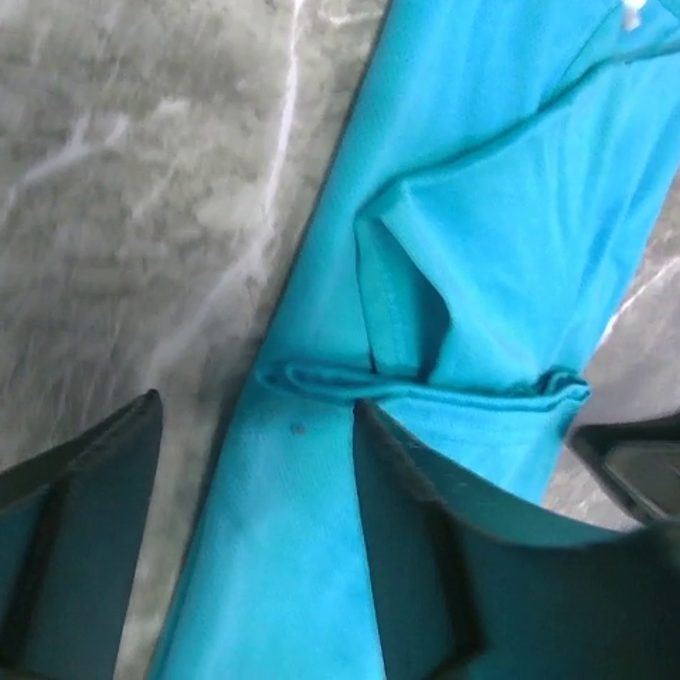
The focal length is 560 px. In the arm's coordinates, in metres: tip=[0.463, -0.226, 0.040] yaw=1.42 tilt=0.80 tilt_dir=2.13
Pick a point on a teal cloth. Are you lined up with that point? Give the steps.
Teal cloth: at (520, 133)
Going straight down, the gripper lands at: (212, 379)
Error right in the image ≈ 0.110 m
Error up in the image ≈ 0.068 m
Image right, in the arm's axes = (cos(yaw), sin(yaw)) = (cos(1.42), sin(1.42)) = (0.150, 0.989)
Image up, in the arm's axes = (-sin(yaw), cos(yaw)) = (-0.989, 0.150)
Move = error right × image right + error up × image up = 0.110 × (0.150, 0.989) + 0.068 × (-0.989, 0.150) = (-0.051, 0.119) m
Goal = tip + move = (0.463, -0.226) + (-0.051, 0.119) = (0.412, -0.107) m
Length of the move = √((-0.051)² + 0.119²) = 0.129 m
Lined up (within 0.02 m)? 0.129 ≥ 0.02, so no
